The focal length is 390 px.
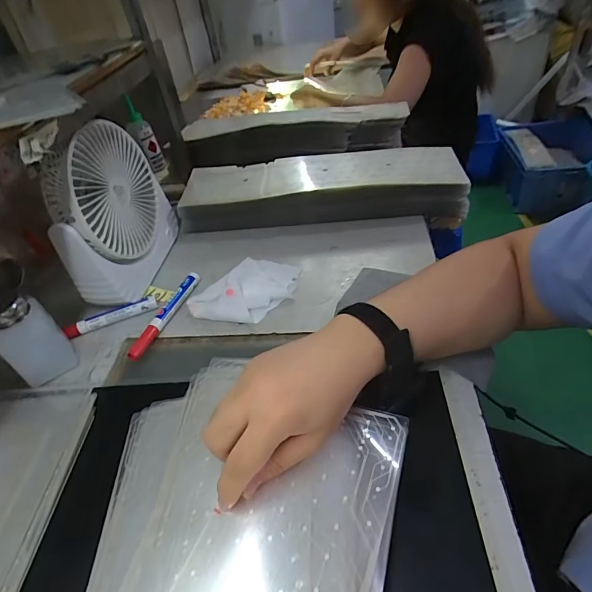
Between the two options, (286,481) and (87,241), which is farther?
(87,241)

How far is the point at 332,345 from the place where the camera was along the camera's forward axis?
0.290m

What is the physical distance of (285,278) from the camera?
1.667 ft

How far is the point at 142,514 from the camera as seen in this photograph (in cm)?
27.5

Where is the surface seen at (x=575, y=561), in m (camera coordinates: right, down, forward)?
(0.274, 0.262, 0.381)

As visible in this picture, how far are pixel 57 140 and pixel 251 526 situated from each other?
37.9 centimetres

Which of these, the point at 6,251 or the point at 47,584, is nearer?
the point at 47,584

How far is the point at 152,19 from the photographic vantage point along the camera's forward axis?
1.136 m

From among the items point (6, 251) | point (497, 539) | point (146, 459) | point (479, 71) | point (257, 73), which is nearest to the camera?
point (497, 539)

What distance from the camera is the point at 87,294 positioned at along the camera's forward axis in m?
0.490

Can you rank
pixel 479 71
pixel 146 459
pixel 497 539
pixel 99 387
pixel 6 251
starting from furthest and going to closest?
pixel 479 71, pixel 6 251, pixel 99 387, pixel 146 459, pixel 497 539

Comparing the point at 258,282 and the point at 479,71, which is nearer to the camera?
the point at 258,282

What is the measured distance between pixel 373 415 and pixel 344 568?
0.104 m

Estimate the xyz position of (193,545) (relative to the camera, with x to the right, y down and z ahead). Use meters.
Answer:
(-0.067, 0.163, 0.252)

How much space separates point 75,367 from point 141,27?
460 mm

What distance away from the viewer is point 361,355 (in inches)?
11.61

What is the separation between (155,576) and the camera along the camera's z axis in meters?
0.243

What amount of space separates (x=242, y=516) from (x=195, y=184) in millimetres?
525

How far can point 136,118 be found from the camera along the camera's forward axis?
2.586 feet

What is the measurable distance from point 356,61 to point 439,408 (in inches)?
54.77

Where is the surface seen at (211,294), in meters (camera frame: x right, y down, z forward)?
(-0.107, -0.001, 0.491)

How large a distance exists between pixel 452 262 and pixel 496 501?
212 millimetres

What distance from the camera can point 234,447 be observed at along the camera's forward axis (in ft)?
0.833
